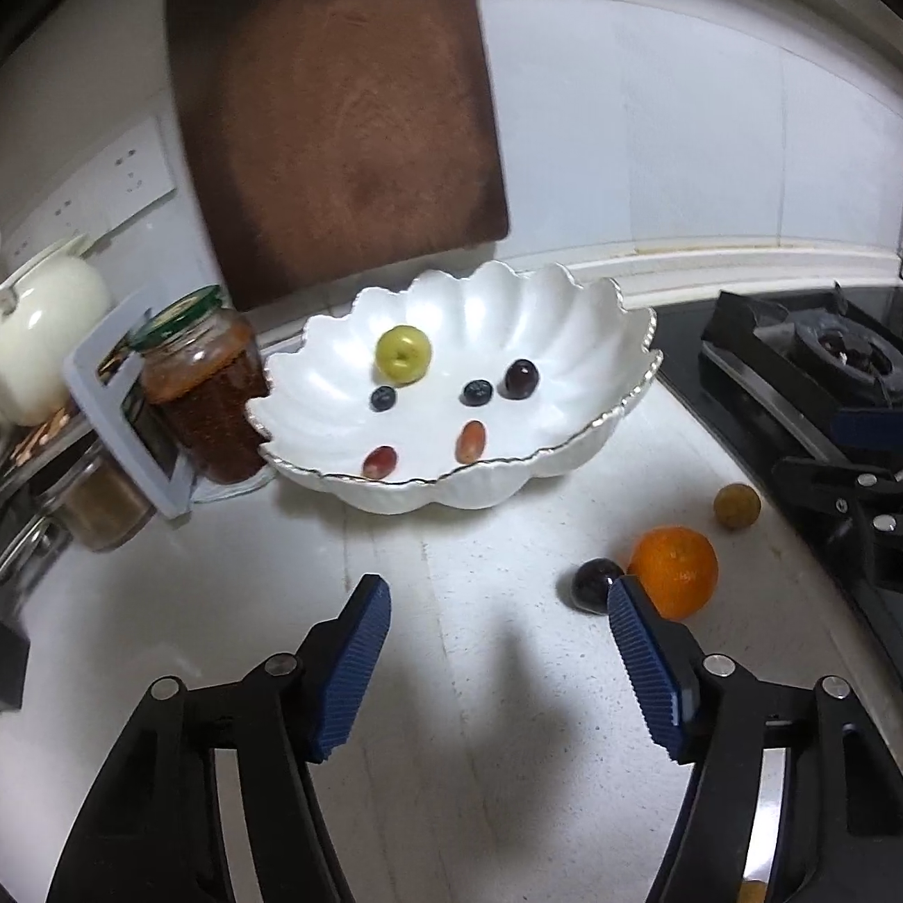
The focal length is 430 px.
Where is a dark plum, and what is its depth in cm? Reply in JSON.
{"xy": [595, 586], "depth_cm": 18.6}
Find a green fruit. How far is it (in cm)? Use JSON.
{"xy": [403, 353], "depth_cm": 32.1}
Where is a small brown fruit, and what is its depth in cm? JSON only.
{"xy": [738, 506], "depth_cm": 20.7}
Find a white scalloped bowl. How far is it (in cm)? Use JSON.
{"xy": [573, 326], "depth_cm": 34.0}
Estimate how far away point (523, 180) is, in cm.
34.2
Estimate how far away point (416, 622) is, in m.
0.208
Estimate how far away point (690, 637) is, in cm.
8.3
